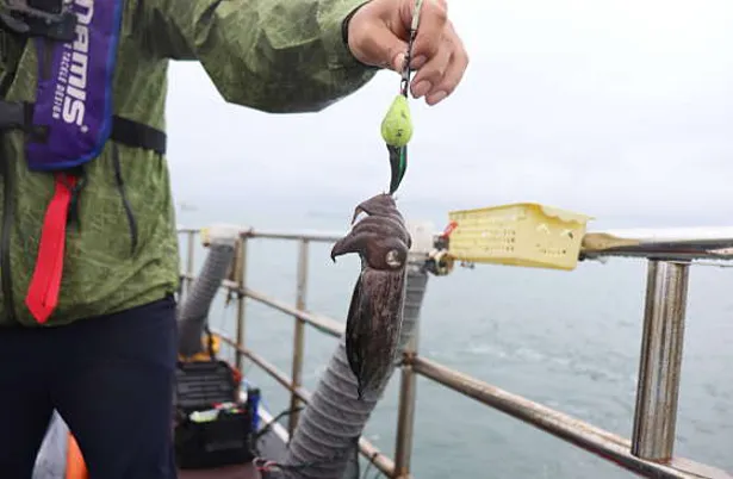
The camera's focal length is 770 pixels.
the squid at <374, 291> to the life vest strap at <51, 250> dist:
19 inches
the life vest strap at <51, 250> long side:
8 inches
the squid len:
10 inches
